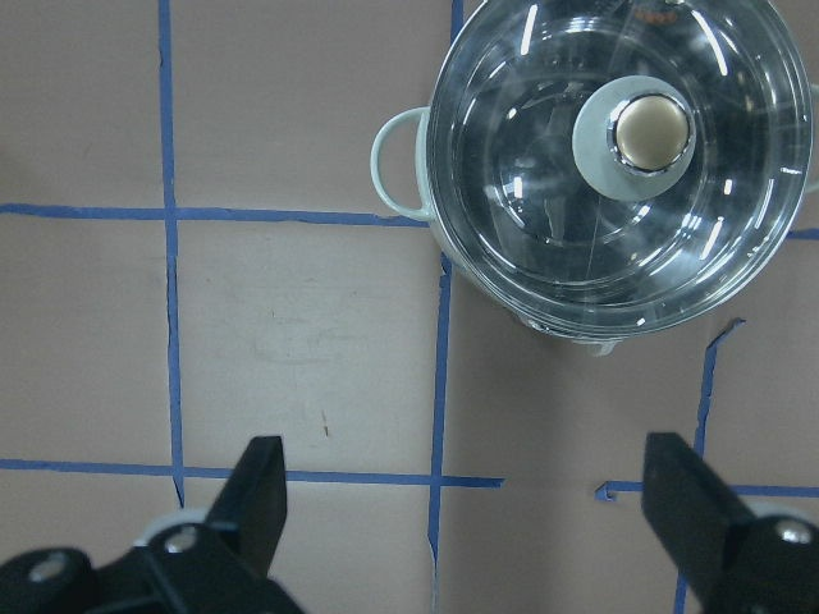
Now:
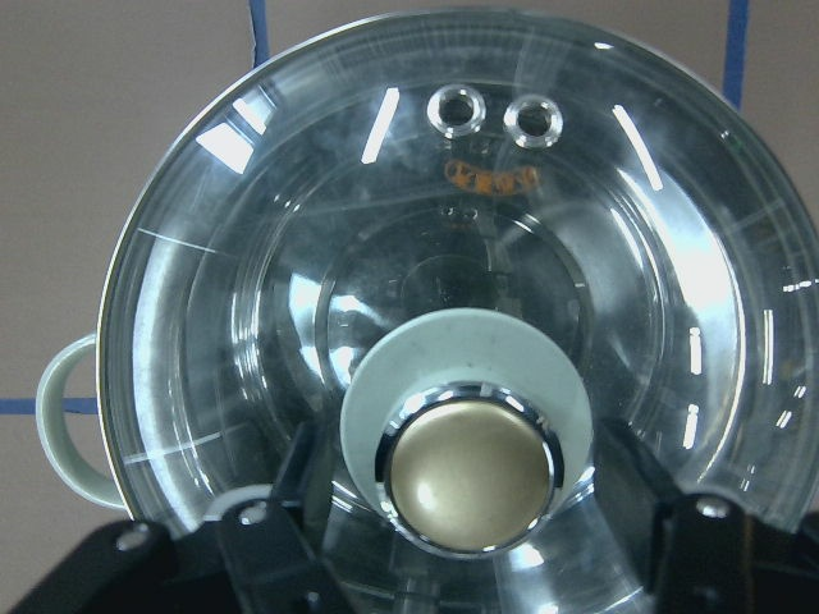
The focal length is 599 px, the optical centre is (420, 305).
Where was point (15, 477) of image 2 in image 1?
[257, 269]
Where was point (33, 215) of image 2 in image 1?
[298, 85]
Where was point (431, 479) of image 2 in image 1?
[635, 134]
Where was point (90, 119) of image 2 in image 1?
[344, 24]
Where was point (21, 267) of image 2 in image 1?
[284, 120]
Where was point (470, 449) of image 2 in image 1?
[657, 120]
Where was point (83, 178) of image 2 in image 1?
[335, 62]
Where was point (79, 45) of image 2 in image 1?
out of view
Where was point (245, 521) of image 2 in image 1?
on the gripper
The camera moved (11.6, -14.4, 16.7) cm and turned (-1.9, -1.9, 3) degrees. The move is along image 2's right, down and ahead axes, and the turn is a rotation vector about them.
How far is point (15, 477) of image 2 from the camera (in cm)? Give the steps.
In image 1: (257, 269)
Lens distortion: small
Corrected for the turn = (257, 269) rotated by (1.9, 1.9, -3) degrees = (276, 257)
Parallax in x = 276 - 15 = 261 px
Pixels from centre = 276 - 420 = -144 px
Depth = (focal length * move right - pixels from centre * move ahead) / parallax = (599 * 11.6 - (-144) * 16.7) / 261 = (6948.4 - (-2404.8)) / 261 = 9353.2 / 261 = 35.8 cm
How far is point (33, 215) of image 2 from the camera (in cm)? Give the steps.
In image 1: (298, 85)
Lens distortion: small
Corrected for the turn = (298, 85) rotated by (1.9, 1.9, -3) degrees = (305, 70)
Parallax in x = 305 - 33 = 272 px
Pixels from centre = 305 - 420 = -115 px
Depth = (focal length * move right - pixels from centre * move ahead) / parallax = (599 * 11.6 - (-115) * 16.7) / 272 = (6948.4 - (-1920.5)) / 272 = 8868.9 / 272 = 32.6 cm
